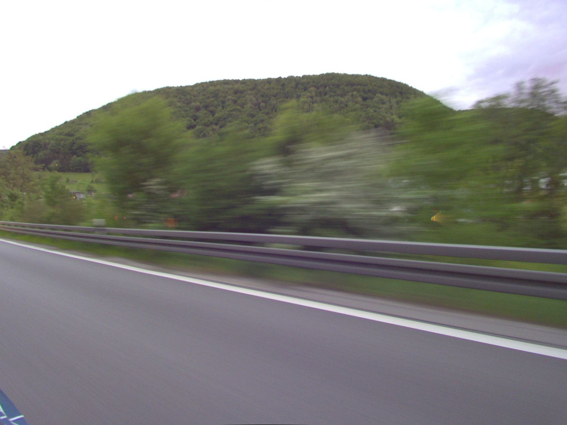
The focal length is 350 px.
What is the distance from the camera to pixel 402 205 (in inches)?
459

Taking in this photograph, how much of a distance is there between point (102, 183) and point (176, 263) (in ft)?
26.1

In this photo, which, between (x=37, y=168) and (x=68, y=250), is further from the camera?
(x=37, y=168)

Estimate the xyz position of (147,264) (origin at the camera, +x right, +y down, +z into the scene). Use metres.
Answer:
(-4.22, 1.56, 10.80)

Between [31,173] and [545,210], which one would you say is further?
[31,173]

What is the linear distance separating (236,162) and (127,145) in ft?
19.7

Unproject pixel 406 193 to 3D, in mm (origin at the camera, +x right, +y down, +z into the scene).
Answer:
(4787, -723, 14075)

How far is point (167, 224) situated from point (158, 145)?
3.67 metres

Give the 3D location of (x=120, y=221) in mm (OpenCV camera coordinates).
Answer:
(-7777, 401, 16511)

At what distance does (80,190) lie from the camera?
4136 cm

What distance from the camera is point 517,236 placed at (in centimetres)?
1119

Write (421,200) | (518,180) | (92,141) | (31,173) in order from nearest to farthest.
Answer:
(421,200)
(92,141)
(518,180)
(31,173)

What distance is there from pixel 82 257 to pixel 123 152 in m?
4.37

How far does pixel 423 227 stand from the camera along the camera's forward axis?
466 inches

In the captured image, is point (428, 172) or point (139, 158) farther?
point (139, 158)

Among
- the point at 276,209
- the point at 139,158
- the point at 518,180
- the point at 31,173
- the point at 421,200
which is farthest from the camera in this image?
the point at 31,173

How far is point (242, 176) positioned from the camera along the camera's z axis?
1141 cm

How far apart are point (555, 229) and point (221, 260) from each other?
157 ft

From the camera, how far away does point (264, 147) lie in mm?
13359

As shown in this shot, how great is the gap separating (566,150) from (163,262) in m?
56.4

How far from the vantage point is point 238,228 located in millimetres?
14700

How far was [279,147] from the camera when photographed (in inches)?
529

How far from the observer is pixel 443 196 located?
13483 millimetres
